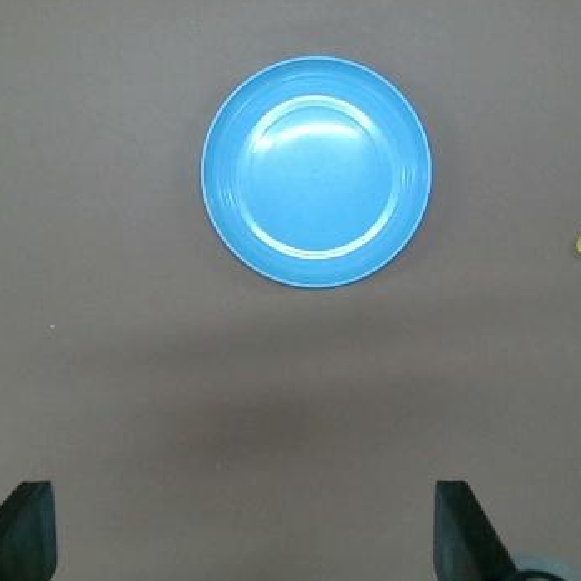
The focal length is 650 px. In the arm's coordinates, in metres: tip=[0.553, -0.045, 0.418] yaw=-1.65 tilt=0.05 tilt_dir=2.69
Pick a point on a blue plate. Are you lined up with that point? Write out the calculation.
Blue plate: at (317, 150)
Spot straight below the gripper: (284, 260)
Error right in the image ~ 0.032 m
Error up in the image ~ 0.096 m
Image right, in the arm's axes = (cos(yaw), sin(yaw)) = (cos(-1.65), sin(-1.65)) = (-0.079, -0.997)
Image up, in the arm's axes = (-sin(yaw), cos(yaw)) = (0.997, -0.079)
Move = error right * image right + error up * image up = 0.032 * (-0.079, -0.997) + 0.096 * (0.997, -0.079) = (0.093, -0.039) m
Goal = tip + move = (0.553, -0.045) + (0.093, -0.039) = (0.646, -0.084) m
Length of the move = sqrt(0.093**2 + (-0.039)**2) = 0.101 m
Lined up (within 0.02 m)? 0.101 >= 0.02, so no
